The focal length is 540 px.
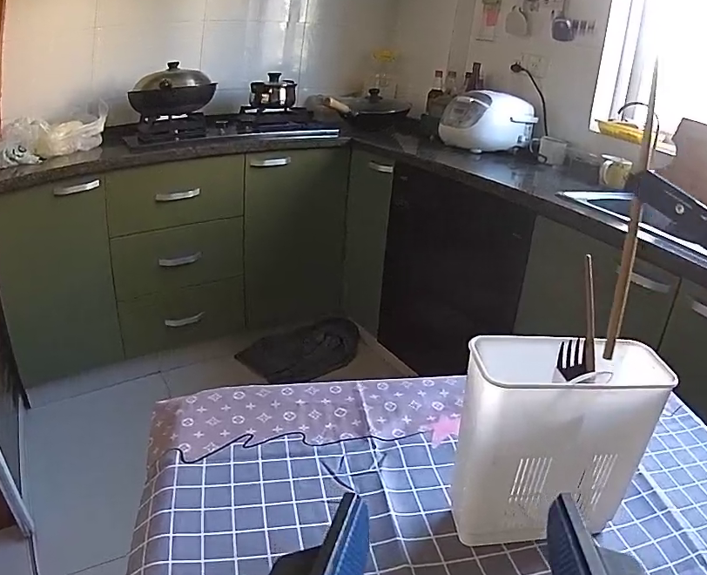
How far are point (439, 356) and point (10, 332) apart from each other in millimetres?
1425

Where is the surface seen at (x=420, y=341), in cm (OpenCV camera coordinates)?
(21.9, 17.3, 172.7)

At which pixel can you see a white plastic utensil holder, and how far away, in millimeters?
(562, 449), 329 millimeters

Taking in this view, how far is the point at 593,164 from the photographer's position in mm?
1607

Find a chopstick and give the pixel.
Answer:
(589,305)

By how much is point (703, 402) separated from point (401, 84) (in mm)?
1899

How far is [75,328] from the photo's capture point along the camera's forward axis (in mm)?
1631

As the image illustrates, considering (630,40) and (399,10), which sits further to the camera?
(399,10)

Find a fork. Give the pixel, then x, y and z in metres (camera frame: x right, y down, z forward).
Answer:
[576,357], at (0.163, 0.049, 0.366)

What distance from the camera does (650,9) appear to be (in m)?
1.438

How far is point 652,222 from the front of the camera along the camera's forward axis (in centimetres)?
122.1

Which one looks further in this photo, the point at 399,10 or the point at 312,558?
the point at 399,10

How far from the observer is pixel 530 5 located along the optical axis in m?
1.755

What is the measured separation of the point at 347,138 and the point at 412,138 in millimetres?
227

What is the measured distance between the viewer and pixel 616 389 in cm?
30.9

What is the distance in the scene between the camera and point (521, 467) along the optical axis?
33.5 centimetres

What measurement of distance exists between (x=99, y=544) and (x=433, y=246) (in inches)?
49.17

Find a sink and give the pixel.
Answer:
[609, 199]

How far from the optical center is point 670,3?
1369 millimetres

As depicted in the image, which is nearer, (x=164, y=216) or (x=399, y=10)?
(x=164, y=216)

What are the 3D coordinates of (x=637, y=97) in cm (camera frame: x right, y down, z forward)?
(90.9, -68.2, 154.6)
